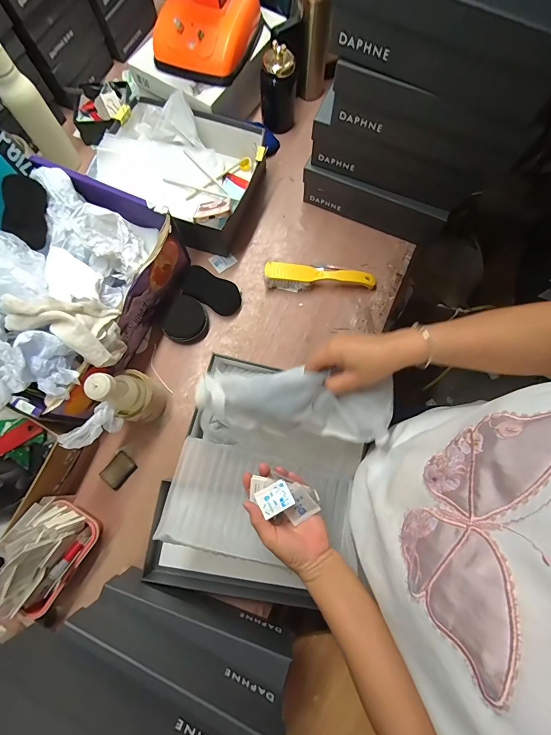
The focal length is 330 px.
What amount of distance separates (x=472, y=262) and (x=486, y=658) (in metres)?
1.238

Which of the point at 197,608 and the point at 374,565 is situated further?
the point at 197,608

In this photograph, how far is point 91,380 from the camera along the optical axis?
1.579ft

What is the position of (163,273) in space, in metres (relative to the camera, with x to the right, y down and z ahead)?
(-0.214, -0.181, 0.642)

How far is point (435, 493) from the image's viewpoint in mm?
299

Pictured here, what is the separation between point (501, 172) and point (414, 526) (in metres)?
0.563

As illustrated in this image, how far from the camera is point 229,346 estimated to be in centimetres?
68.7

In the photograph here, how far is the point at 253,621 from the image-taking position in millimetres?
558

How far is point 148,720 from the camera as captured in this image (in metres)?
0.354

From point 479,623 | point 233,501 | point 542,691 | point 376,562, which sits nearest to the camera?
point 542,691

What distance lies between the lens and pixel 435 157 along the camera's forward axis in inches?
21.31

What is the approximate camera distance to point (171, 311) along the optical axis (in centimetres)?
66.6

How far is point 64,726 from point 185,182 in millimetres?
848

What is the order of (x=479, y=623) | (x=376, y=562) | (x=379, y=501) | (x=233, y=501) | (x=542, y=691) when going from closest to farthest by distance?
(x=542, y=691), (x=479, y=623), (x=376, y=562), (x=379, y=501), (x=233, y=501)

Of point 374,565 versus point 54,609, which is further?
point 54,609

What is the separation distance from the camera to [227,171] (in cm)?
77.2

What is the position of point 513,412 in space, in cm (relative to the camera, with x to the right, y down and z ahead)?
(18.6, 3.5, 26.1)

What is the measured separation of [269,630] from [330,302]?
59.6cm

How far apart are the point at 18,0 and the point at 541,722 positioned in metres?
1.144

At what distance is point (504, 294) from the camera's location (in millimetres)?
1206

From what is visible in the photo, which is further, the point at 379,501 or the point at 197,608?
the point at 197,608

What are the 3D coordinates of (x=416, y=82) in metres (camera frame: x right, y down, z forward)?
(0.192, -0.388, 0.456)

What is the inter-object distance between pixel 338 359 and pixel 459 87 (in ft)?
1.271
